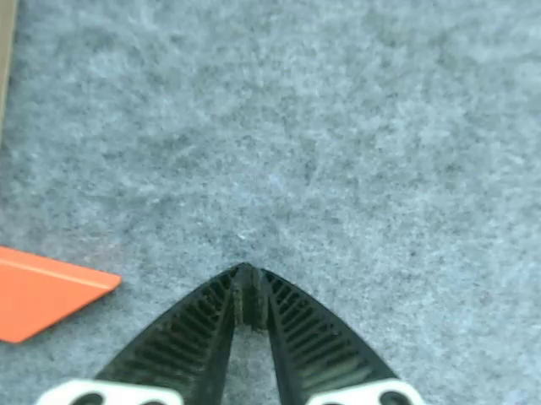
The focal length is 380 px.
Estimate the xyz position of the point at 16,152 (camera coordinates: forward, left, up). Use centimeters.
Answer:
(11.0, 7.6, 1.5)

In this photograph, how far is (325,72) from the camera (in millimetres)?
106

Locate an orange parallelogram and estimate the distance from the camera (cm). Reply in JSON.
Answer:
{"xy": [37, 291], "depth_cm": 10.8}

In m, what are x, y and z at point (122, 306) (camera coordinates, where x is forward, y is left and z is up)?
(0.119, 0.049, -0.032)

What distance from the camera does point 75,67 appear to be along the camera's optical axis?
0.106 meters

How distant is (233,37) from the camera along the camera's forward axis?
10.4 centimetres

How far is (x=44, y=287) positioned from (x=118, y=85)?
0.060m

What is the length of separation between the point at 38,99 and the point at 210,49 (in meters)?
0.051

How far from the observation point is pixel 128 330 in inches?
4.75

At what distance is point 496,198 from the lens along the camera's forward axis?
11.2 cm

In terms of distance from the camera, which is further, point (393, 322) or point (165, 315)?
point (393, 322)

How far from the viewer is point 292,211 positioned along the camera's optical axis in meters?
0.113

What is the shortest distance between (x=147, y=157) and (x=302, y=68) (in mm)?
51

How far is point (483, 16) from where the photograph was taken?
10.3cm

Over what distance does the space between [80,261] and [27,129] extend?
0.134ft

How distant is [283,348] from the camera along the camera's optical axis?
0.087m
